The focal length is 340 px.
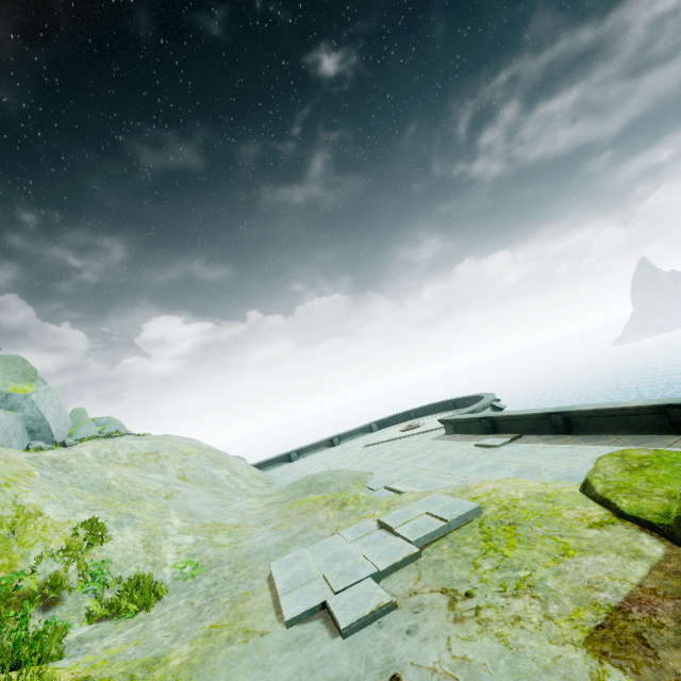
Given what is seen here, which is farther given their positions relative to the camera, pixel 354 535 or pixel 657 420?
pixel 657 420

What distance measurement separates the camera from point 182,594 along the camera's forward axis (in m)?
7.15

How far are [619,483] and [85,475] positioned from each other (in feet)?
48.0

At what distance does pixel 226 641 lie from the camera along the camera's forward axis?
5.20m

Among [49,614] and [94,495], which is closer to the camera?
[49,614]

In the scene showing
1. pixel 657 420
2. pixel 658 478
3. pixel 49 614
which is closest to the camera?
pixel 658 478

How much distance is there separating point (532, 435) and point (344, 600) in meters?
11.2

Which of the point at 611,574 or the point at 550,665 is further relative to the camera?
the point at 611,574

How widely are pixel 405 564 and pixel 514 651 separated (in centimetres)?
241

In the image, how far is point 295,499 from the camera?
41.6 ft

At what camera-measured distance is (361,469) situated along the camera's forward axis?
16812 mm

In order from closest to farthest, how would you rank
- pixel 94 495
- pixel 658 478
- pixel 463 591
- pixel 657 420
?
pixel 463 591 < pixel 658 478 < pixel 657 420 < pixel 94 495

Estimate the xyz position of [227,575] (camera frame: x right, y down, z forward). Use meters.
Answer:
(-2.50, 5.18, 7.51)

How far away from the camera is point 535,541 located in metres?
5.24

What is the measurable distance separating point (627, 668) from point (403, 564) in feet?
10.6

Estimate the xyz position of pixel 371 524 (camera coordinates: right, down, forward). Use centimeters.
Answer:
(70, 411, 763)

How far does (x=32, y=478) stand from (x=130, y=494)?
283 cm

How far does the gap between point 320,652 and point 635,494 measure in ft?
17.2

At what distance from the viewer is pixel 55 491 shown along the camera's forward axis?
31.3 feet

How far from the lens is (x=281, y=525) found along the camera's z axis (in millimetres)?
10039

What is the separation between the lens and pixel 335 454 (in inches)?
945

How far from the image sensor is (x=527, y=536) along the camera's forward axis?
5.43 metres

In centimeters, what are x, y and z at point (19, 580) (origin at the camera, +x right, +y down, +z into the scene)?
(-659, 493, 699)
